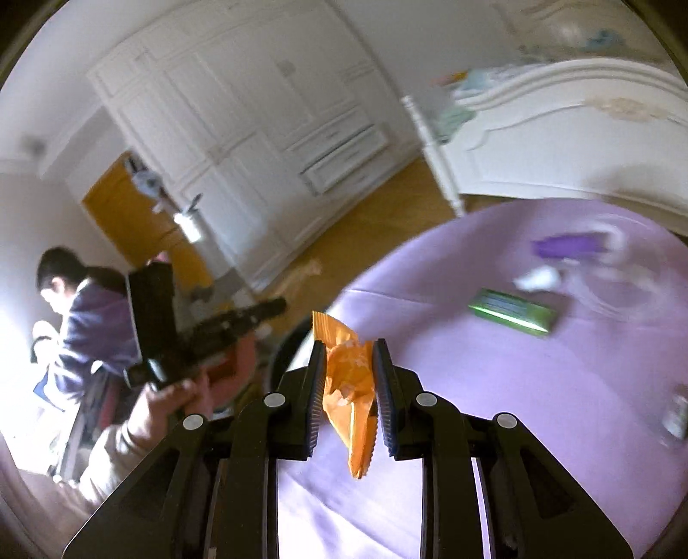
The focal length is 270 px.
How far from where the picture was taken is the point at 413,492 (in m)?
0.171

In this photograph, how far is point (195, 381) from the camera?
0.231 metres

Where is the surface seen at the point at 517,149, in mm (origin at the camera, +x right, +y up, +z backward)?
(681, 545, -795)

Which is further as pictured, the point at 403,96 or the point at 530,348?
the point at 403,96

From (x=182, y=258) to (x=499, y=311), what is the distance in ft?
10.405

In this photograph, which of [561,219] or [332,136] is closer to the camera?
[561,219]

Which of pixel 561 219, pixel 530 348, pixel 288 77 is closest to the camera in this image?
pixel 530 348

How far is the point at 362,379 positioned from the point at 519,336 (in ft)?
0.642

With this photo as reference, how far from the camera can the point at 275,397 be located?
0.259ft

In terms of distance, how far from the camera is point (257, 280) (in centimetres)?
211.6

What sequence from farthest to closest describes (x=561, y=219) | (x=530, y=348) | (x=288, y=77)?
(x=288, y=77) → (x=561, y=219) → (x=530, y=348)

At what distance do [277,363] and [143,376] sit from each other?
394mm

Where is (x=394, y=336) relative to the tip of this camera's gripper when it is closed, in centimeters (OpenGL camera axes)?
(5.7, -2.4, -18.6)

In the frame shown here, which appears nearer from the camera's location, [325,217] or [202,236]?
[202,236]

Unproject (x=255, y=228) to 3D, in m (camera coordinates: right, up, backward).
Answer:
(-0.709, 0.450, -1.976)

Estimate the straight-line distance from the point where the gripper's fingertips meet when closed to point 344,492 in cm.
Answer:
17.5

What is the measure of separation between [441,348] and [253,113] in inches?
84.83

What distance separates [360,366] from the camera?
0.119m

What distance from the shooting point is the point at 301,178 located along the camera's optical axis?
2027 millimetres

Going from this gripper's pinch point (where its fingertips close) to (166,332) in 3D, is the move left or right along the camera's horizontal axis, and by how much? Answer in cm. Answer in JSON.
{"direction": "left", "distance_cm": 16.5}

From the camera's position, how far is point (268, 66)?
5.159ft

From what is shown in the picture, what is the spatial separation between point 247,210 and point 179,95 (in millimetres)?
1153

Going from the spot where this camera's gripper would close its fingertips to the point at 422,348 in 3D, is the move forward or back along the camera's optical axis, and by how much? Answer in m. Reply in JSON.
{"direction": "forward", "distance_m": 0.154}

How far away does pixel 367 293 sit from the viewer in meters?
0.398

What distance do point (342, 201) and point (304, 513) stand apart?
2.270 metres

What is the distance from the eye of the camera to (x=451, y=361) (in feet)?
0.820

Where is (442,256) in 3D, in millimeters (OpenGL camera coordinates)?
(138, 44, -364)
